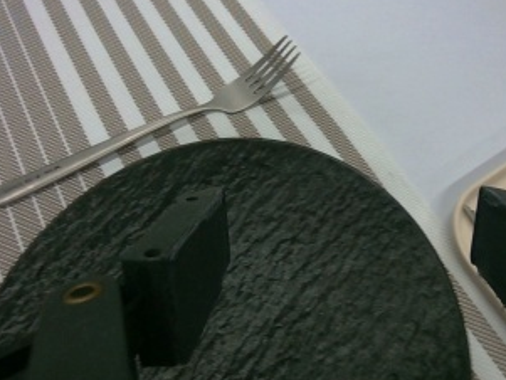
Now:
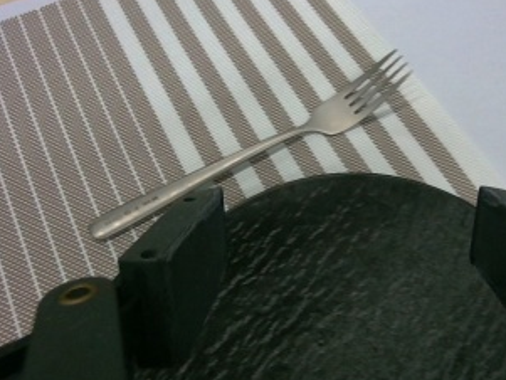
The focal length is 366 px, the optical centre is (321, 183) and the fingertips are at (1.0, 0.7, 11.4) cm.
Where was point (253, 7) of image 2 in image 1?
[168, 4]
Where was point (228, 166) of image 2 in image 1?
[131, 139]
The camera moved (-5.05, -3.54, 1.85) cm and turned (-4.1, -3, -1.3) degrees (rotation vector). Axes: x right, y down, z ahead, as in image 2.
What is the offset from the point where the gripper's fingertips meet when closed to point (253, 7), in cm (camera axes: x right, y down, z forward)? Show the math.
Same point in image 1: (168, 4)
Lens distortion: small
Without the rotation = (168, 4) rotated by (4.1, 3, 1.3) degrees = (189, -29)
Shift in x = 189 − 253 = -64 px
Pixels from centre = 189 − 321 = -132 px
Depth = (focal length × move right − pixels from centre × move ahead) / shift = (366 × (-5.05) − (-132) × 1.85) / (-64) = (-1848.3 − (-244.2)) / (-64) = -1604.1 / (-64) = 25.1 cm
Right of the camera = (x − centre x) × depth / focal length = (253 − 321) × 25.1 / 366 = -4.7 cm
Down from the camera = (y − centre y) × depth / focal length = (7 − 183) × 25.1 / 366 = -12.1 cm
Offset = (right, down, depth) − fingertips = (-4.7, -12.1, 25.1) − (1.0, 0.7, 11.4) = (-5.7, -12.8, 13.7) cm
Would the fingertips close on that exact spot? no
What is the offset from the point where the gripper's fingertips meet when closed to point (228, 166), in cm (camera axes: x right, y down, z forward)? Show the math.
Same point in image 1: (131, 139)
Lens distortion: small
Without the rotation = (131, 139) rotated by (4.1, 3, 1.3) degrees = (154, 110)
Shift in x = 154 − 228 = -74 px
Pixels from centre = 154 − 321 = -167 px
Depth = (focal length × move right − pixels from centre × move ahead) / shift = (366 × (-5.05) − (-167) × 1.85) / (-74) = (-1848.3 − (-308.95)) / (-74) = -1539.35 / (-74) = 20.8 cm
Right of the camera = (x − centre x) × depth / focal length = (228 − 321) × 20.8 / 366 = -5.3 cm
Down from the camera = (y − centre y) × depth / focal length = (166 − 183) × 20.8 / 366 = -1.0 cm
Offset = (right, down, depth) − fingertips = (-5.3, -1.0, 20.8) − (1.0, 0.7, 11.4) = (-6.3, -1.7, 9.4) cm
Would the fingertips close on that exact spot? no
